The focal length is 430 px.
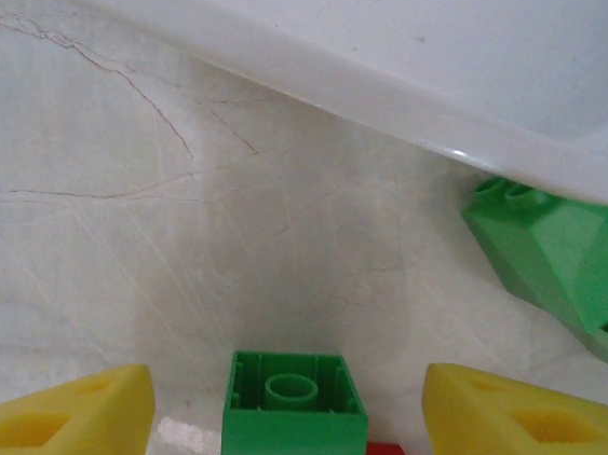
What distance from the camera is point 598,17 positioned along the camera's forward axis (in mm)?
115

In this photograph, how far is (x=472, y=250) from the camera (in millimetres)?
122

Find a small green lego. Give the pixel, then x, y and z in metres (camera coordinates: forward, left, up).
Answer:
(294, 413), at (0.092, 0.002, -0.040)

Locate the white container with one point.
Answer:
(377, 84)

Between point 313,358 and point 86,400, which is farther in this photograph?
point 313,358

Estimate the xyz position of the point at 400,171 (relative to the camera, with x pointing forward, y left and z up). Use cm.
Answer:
(11.7, -2.6, 1.5)

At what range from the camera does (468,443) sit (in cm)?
7.4

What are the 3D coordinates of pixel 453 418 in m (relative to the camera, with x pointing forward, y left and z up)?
(0.080, -0.028, -0.036)

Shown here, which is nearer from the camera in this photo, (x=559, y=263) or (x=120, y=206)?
(x=559, y=263)

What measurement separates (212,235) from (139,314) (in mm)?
30

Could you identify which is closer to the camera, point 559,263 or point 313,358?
point 559,263

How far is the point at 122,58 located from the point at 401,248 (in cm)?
9.0

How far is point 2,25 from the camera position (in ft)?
0.34

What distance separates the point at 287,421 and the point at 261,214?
0.05 meters

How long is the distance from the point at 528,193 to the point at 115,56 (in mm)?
105

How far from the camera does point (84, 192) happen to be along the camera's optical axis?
0.11 metres

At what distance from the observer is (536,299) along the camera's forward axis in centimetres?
10.8

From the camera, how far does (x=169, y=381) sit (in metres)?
0.12

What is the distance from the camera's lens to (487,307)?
4.91 inches
